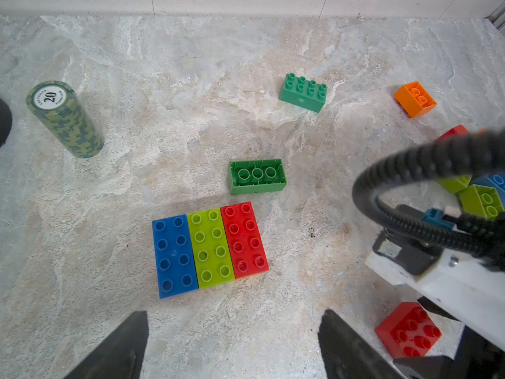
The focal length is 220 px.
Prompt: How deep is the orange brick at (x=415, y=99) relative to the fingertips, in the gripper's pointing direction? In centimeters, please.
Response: Approximately 28.4 cm.

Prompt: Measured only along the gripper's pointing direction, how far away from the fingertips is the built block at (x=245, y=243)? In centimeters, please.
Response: Close to 9.4 cm.

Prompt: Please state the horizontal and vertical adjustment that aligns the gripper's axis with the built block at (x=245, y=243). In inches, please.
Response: Aligning the claw with the built block at (x=245, y=243) in the gripper frame takes 0.4 in to the right and 1.5 in down.

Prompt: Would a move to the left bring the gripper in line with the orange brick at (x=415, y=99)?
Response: No.

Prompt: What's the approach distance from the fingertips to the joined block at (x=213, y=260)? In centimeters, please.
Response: 8.0 cm from the fingertips.

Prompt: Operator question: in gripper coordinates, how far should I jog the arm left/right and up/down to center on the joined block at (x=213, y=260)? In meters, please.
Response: The gripper should go 0.018 m to the left and 0.044 m down.

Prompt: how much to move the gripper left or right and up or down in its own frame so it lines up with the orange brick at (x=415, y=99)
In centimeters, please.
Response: Aligning the claw with the orange brick at (x=415, y=99) in the gripper frame takes 27.0 cm to the right and 5.9 cm up.

